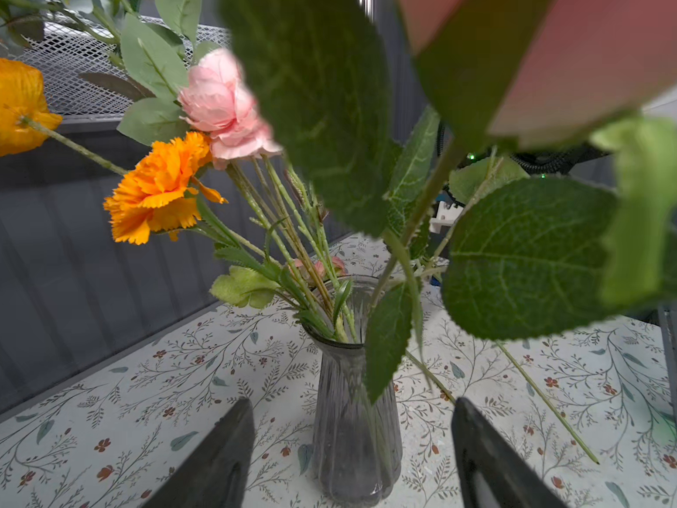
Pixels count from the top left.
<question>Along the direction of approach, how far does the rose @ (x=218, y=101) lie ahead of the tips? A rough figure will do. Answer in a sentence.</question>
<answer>Ignoring sideways offset, the rose @ (x=218, y=101) is ahead of the fingertips along the approach axis by 5 inches.</answer>
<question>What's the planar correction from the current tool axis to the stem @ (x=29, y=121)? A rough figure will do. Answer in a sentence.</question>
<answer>Move the gripper 9 inches to the left and 3 inches up.</answer>
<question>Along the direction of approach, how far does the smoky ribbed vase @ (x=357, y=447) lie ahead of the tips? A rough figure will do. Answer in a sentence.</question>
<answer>Ignoring sideways offset, the smoky ribbed vase @ (x=357, y=447) is ahead of the fingertips along the approach axis by 4 inches.</answer>
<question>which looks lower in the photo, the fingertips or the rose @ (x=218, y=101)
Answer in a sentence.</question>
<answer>The fingertips are lower in the photo.</answer>
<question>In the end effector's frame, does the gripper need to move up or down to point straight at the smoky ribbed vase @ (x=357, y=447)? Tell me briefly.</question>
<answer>Go down.</answer>
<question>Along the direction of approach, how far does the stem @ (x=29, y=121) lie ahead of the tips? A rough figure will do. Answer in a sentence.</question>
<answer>Ignoring sideways offset, the stem @ (x=29, y=121) is ahead of the fingertips along the approach axis by 6 inches.</answer>
